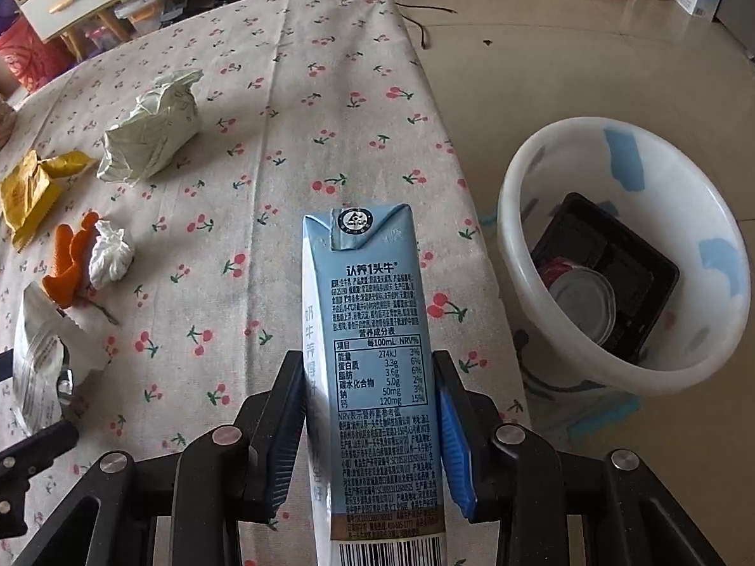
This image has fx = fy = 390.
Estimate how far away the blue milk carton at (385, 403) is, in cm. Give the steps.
Real size ≈ 3.2 cm
Opposite edges: (307, 410), (436, 400)
Size in pixels = √((436 - 307)² + (410 - 400)²) = 129 px
Depth = focal length × real size / size in pixels = 390 × 3.2 / 129 = 9.7 cm
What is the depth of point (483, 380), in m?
0.161
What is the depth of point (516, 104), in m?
0.649
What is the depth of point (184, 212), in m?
0.219
